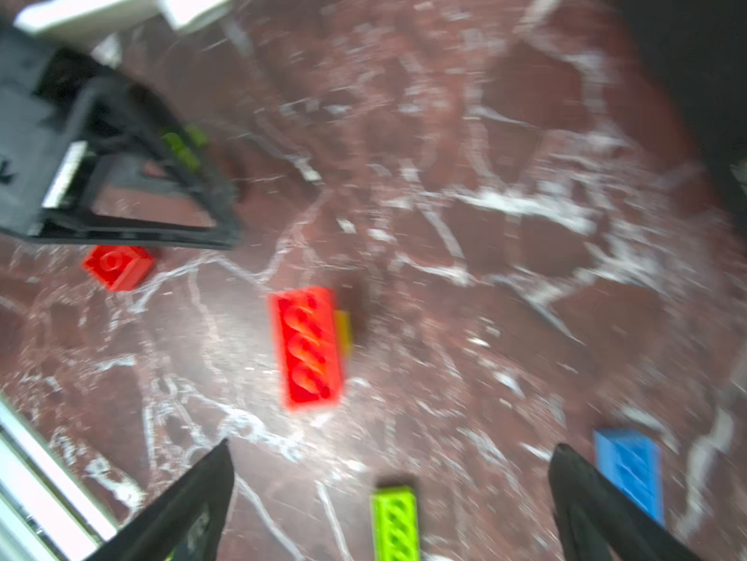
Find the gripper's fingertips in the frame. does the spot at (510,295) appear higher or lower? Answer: Higher
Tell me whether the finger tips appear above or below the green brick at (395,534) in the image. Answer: Above
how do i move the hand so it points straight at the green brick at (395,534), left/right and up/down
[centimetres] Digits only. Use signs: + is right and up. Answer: (0.3, -19.2)
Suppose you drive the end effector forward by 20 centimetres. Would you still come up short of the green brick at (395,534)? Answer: Nope
